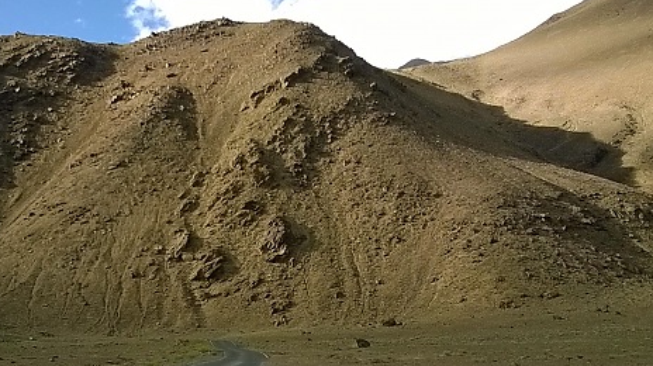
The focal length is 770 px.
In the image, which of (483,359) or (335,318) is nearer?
(483,359)

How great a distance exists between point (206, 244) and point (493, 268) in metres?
24.8

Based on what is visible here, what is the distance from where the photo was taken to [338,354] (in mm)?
41203

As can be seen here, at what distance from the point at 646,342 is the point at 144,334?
3604cm

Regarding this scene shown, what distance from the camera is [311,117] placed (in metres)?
78.9

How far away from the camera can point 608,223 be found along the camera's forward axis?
66831mm

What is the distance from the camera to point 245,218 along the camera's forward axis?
227 ft

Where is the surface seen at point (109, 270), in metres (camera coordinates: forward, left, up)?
(64.19, 18.58, -7.51)

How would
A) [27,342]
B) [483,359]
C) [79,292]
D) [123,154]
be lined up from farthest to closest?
[123,154], [79,292], [27,342], [483,359]

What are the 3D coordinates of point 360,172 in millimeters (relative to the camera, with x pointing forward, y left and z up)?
(72741, -3162, 960)

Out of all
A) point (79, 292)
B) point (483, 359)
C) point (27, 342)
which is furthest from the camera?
point (79, 292)

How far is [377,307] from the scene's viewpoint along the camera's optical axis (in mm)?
59756

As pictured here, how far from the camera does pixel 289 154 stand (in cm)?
7499

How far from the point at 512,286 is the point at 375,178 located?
1912 cm

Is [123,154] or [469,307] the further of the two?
[123,154]

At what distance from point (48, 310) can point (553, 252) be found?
131 feet

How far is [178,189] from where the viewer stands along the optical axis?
2882 inches

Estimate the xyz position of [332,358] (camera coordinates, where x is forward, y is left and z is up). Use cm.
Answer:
(3874, -31, -886)

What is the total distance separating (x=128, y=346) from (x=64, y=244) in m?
20.1

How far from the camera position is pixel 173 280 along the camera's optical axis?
2532 inches

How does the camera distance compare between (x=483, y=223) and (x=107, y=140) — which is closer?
(x=483, y=223)

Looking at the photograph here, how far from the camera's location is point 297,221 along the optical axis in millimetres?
68979

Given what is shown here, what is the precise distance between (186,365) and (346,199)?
37803 mm
